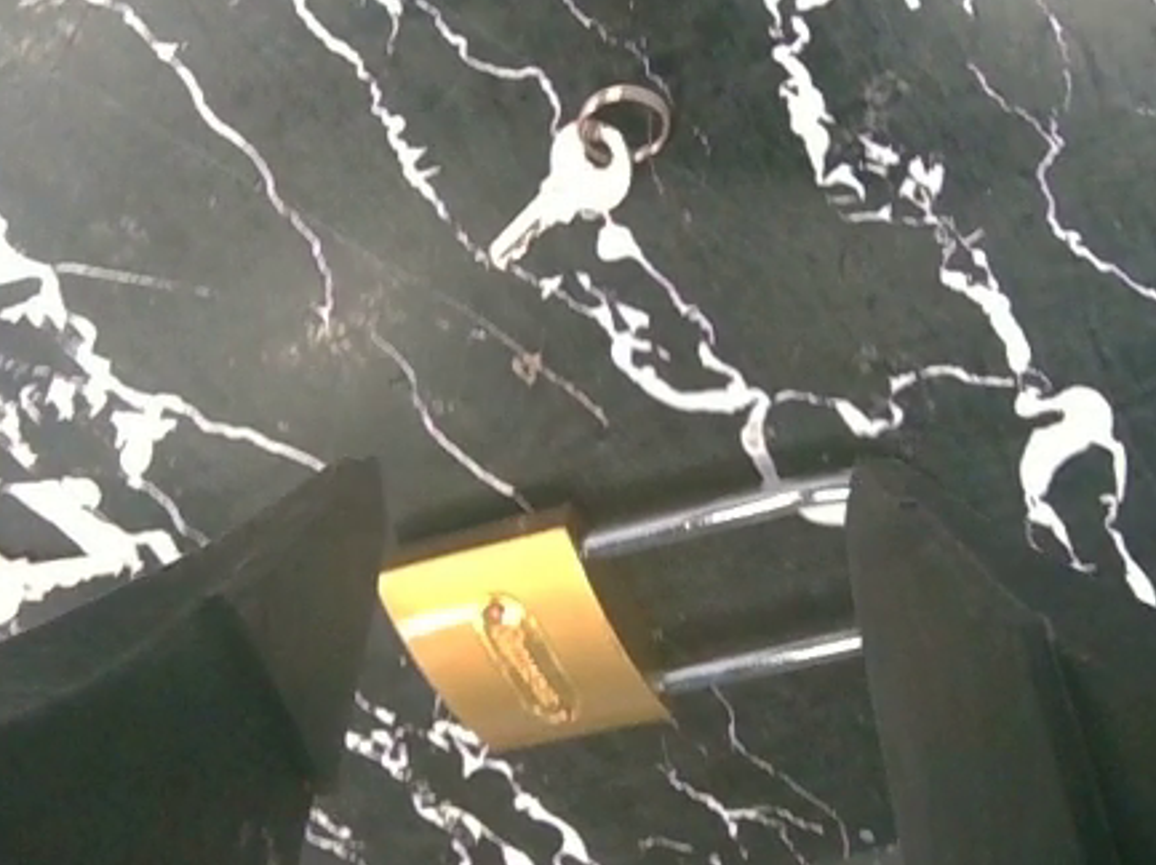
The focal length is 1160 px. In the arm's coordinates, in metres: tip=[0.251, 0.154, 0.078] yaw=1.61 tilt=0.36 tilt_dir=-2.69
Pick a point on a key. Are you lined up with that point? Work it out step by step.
Key: pixel (583, 185)
Going straight down, the gripper lands at: (634, 245)
Offset right in the image: about -0.010 m
Offset up in the image: about 0.011 m
Image right, in the arm's axes = (cos(yaw), sin(yaw)) = (cos(1.61), sin(1.61)) = (-0.039, 0.999)
Image up, in the arm's axes = (-sin(yaw), cos(yaw)) = (-0.999, -0.039)
Move = offset right * image right + offset up * image up = -0.010 * (-0.039, 0.999) + 0.011 * (-0.999, -0.039) = (-0.011, -0.010) m
New position = tip + move = (0.251, 0.154) + (-0.011, -0.010) = (0.240, 0.144) m
Distance to move = sqrt((-0.011)^2 + (-0.010)^2) = 0.015 m
Lined up (within 0.02 m)? 0.015 < 0.02, so yes
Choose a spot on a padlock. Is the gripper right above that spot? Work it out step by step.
Padlock: pixel (513, 634)
Going straight down, the gripper lands at: (634, 245)
Offset right in the image: about -0.023 m
Offset up in the image: about -0.082 m
Image right, in the arm's axes = (cos(yaw), sin(yaw)) = (cos(1.61), sin(1.61)) = (-0.039, 0.999)
Image up, in the arm's axes = (-sin(yaw), cos(yaw)) = (-0.999, -0.039)
Move = offset right * image right + offset up * image up = -0.023 * (-0.039, 0.999) + (-0.082) * (-0.999, -0.039) = (0.083, -0.020) m
New position = tip + move = (0.251, 0.154) + (0.083, -0.020) = (0.334, 0.134) m
Distance to move = sqrt(0.083^2 + (-0.020)^2) = 0.085 m
Lined up (within 0.02 m)? 0.085 >= 0.02, so no
